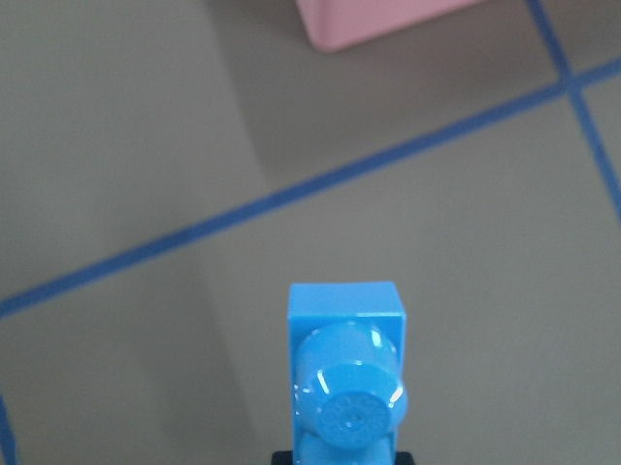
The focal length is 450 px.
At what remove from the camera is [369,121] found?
0.30m

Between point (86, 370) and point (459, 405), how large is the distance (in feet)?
0.78

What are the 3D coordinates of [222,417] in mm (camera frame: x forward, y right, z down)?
(283, -55, 114)

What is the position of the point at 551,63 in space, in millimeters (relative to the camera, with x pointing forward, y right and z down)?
(310, 166, -119)

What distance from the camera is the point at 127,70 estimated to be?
29.6 centimetres

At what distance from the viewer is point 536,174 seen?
0.30 meters

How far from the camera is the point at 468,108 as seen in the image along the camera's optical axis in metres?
0.30

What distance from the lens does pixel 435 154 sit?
0.30 metres

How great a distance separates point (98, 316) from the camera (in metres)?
0.28

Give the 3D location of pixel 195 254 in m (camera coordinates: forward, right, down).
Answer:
(0.289, -0.074, 0.012)

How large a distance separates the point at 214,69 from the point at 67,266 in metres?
0.16

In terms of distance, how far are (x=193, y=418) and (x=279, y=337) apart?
0.239 feet

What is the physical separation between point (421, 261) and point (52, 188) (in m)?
0.24

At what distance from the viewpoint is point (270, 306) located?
0.29 m

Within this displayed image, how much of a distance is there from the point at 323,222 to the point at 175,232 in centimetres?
9.5

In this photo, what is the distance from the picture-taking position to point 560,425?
0.30m

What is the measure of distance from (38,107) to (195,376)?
201mm

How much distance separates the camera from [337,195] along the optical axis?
296 mm
